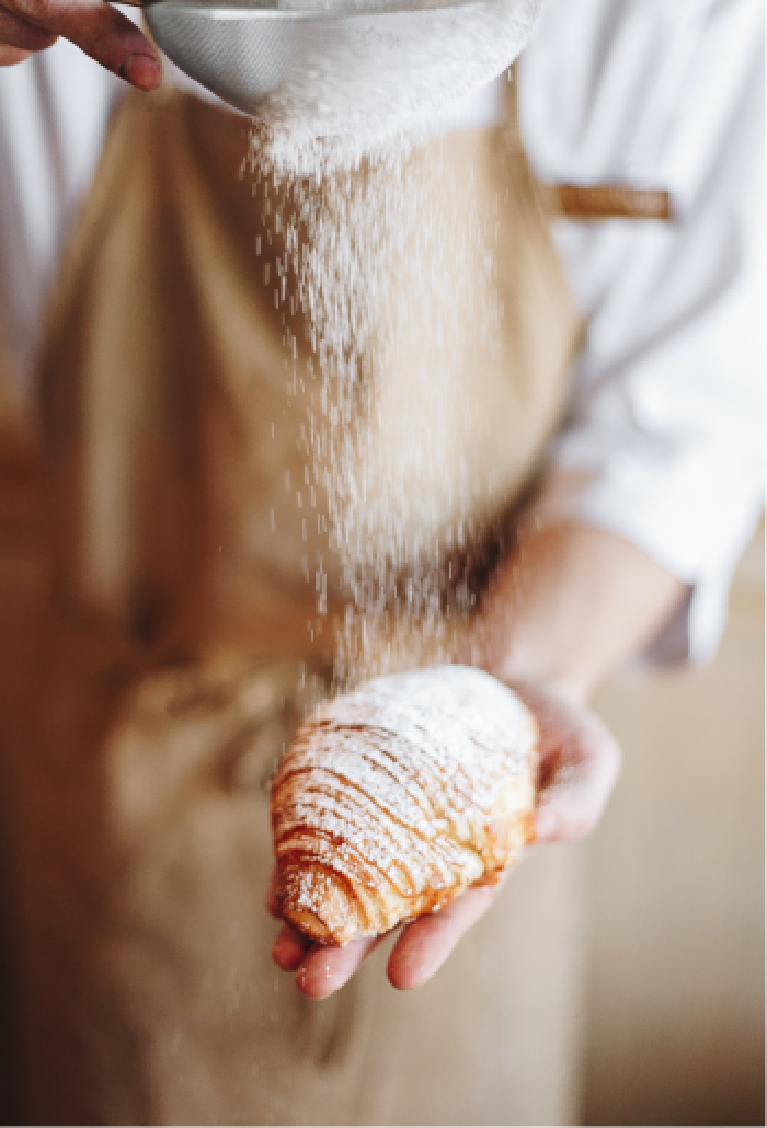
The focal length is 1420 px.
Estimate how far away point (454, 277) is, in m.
0.706
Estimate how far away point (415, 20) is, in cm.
46.5
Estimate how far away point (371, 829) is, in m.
0.525
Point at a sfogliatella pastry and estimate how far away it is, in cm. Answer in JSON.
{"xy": [402, 800], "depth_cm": 53.2}
